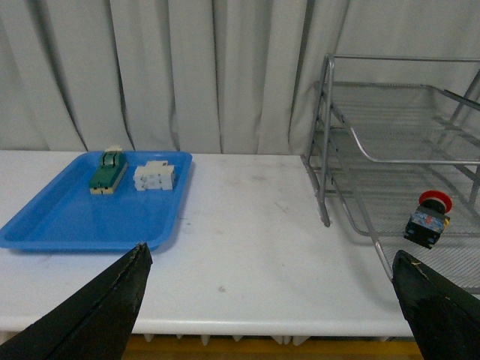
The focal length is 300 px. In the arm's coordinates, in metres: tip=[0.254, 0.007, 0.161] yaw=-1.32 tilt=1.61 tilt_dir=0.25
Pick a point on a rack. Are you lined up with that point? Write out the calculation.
Rack: pixel (357, 139)
Going straight down, the gripper lands: below the image
Error right in the image: about 0.155 m
Error up in the image: about 0.313 m
Image right, in the arm's axes = (cos(yaw), sin(yaw)) = (cos(-1.32), sin(-1.32)) = (0.248, -0.969)
Image up, in the arm's axes = (-sin(yaw), cos(yaw)) = (0.969, 0.248)
Move = error right * image right + error up * image up = 0.155 * (0.248, -0.969) + 0.313 * (0.969, 0.248) = (0.342, -0.073) m
Target = tip + move = (0.254, 0.007) + (0.342, -0.073) = (0.596, -0.066) m
Distance to move = sqrt(0.342^2 + (-0.073)^2) = 0.350 m
Lined up (within 0.02 m)? 0.350 >= 0.02, so no
